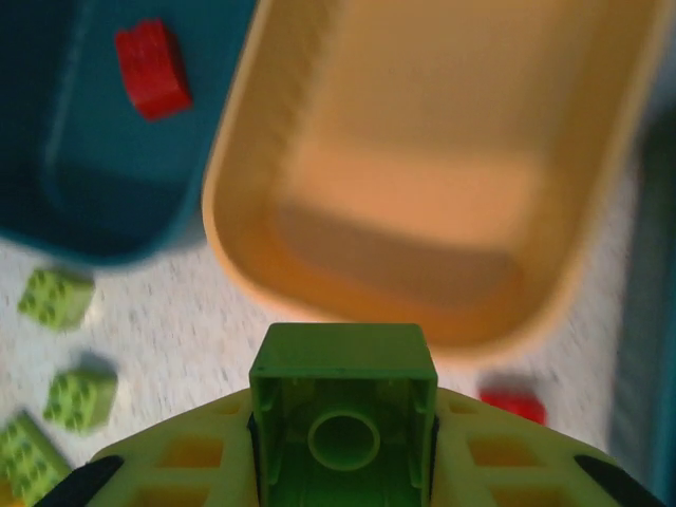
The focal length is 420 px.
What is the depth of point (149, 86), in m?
0.242
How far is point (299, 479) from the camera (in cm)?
8.1
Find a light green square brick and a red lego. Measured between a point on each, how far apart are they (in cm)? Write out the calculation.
Light green square brick: at (57, 298), depth ≈ 25.0 cm
Red lego: at (149, 53), depth ≈ 24.1 cm
Gap across the image ≈ 15.7 cm
Depth gap = 25.0 − 24.1 = 0.9 cm
Total distance = √(gap across the image² + depth gap²) = √(15.7² + 0.9²) = 15.7 cm
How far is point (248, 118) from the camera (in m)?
0.196
